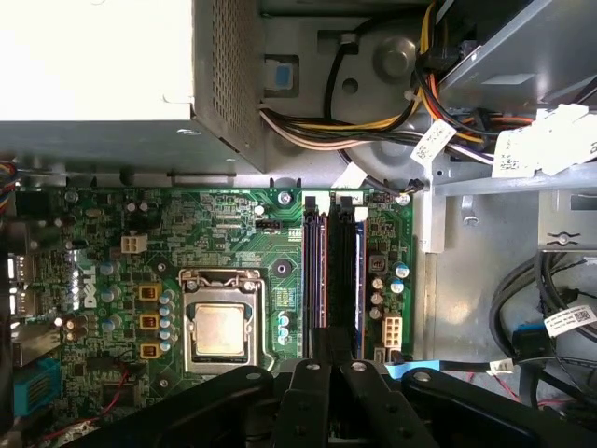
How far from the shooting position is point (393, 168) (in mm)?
235

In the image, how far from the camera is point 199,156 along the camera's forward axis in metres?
0.148

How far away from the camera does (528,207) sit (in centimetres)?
24.2

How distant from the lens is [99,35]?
0.269 feet

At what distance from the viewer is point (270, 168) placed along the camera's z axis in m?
0.235

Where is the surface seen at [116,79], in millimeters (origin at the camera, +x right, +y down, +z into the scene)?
(-41, -34, 83)

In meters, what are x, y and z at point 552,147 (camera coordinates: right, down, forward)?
(0.076, -0.024, 0.109)

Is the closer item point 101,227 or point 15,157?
point 15,157

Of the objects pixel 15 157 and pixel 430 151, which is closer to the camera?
pixel 15 157

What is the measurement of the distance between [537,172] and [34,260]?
10.63 inches

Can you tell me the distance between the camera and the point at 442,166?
0.229m

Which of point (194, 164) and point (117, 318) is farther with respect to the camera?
point (117, 318)

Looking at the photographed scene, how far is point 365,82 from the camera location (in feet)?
0.759

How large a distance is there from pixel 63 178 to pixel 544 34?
260 mm

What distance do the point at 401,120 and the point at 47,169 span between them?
8.16 inches

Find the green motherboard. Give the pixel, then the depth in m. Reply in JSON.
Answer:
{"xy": [225, 234], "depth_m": 0.228}

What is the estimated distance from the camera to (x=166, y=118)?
0.083 m

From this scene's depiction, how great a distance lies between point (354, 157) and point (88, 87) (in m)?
0.172
